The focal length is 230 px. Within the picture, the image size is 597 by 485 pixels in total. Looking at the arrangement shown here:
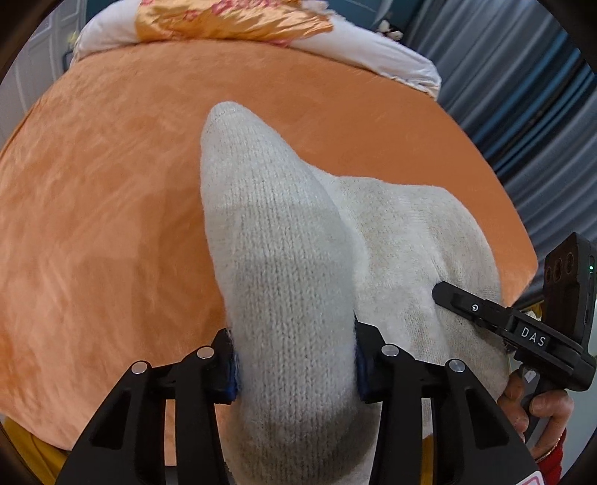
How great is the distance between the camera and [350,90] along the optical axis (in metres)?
0.500

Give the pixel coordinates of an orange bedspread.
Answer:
(93,208)

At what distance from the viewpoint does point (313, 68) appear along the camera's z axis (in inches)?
20.34

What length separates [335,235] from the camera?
10.1 centimetres

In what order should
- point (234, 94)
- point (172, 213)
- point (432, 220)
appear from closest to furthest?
point (432, 220), point (172, 213), point (234, 94)

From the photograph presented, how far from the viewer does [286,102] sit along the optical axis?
366mm

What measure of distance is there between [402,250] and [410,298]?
38mm

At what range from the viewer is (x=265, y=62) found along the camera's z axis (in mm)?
455

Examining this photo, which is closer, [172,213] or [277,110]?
[172,213]

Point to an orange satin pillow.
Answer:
(231, 22)

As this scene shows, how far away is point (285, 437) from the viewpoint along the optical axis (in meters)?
0.065

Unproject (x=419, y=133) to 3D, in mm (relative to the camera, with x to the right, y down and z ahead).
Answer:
(325, -321, 515)

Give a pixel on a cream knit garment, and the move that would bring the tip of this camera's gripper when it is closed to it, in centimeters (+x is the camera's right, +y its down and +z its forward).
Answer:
[283,269], offset (-0.6, -2.8, -4.5)

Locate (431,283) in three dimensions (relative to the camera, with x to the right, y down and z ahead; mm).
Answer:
(98, 25, 153)

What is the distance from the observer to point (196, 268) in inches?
7.55

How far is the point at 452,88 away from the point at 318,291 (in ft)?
5.959

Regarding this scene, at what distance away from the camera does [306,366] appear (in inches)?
2.87

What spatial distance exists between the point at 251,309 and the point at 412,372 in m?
0.061

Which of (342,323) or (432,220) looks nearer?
(342,323)

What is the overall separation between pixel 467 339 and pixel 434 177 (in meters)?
0.392
